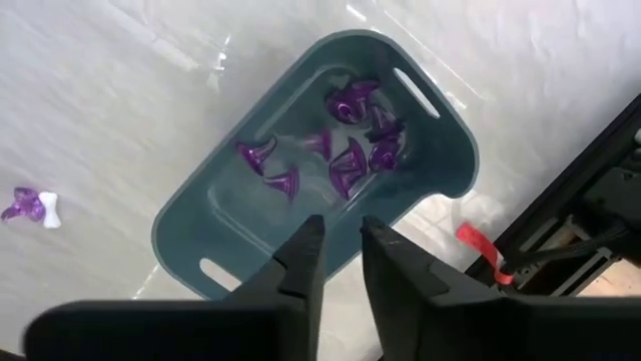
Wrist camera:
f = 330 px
<question>Compute the distance between the fingertips and the small white bone at pixel <47, 197>. Round it.</question>
<answer>0.21 metres</answer>
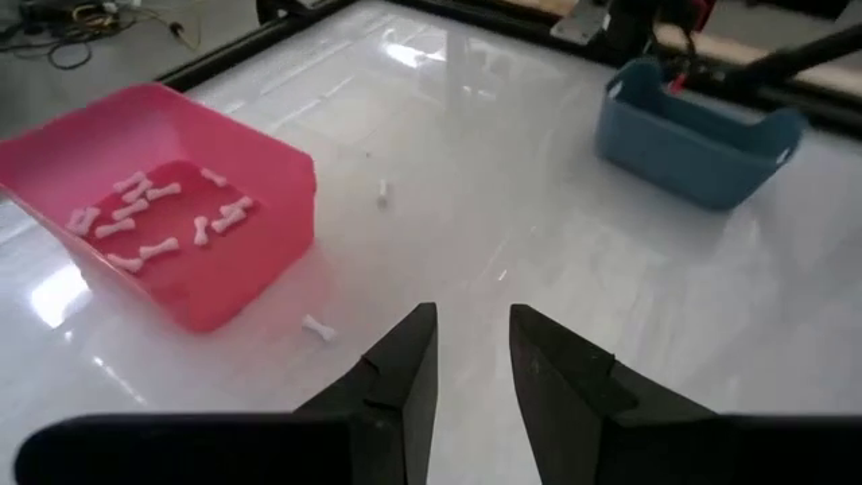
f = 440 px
<question>Compute the distance between the fingertips and the blue bin at pixel <707, 155>. Round it.</question>
<answer>0.32 metres</answer>
